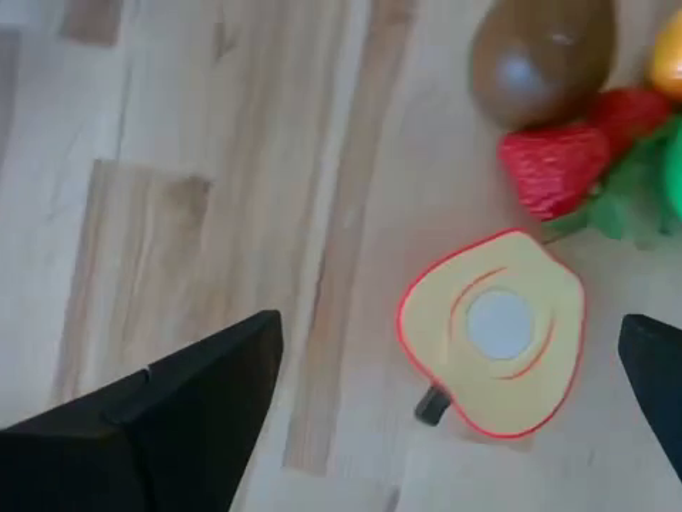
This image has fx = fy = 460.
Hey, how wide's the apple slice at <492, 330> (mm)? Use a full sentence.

The apple slice at <492, 330> is roughly 56mm across.

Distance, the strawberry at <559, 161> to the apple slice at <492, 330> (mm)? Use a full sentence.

The distance from the strawberry at <559, 161> to the apple slice at <492, 330> is 55mm.

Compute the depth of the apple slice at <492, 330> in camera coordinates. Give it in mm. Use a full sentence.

The apple slice at <492, 330> sits 138mm from the camera.

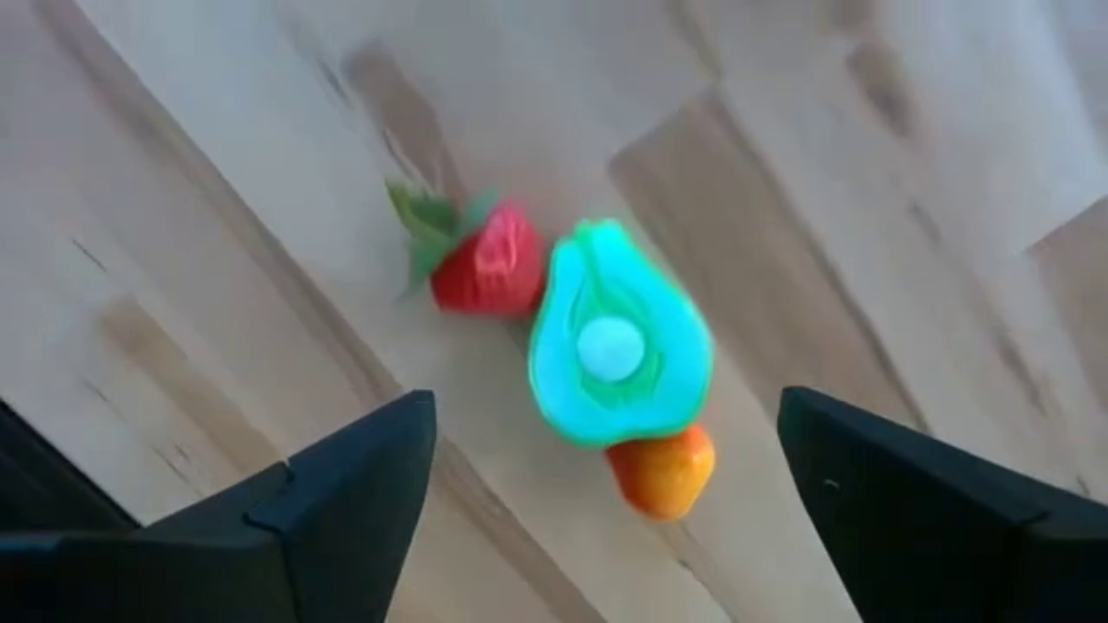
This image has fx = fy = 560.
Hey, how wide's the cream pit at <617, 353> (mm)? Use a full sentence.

The cream pit at <617, 353> is roughly 17mm across.

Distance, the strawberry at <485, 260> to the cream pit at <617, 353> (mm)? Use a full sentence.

The distance from the strawberry at <485, 260> to the cream pit at <617, 353> is 41mm.

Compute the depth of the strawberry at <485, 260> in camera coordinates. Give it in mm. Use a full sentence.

The strawberry at <485, 260> sits 136mm from the camera.

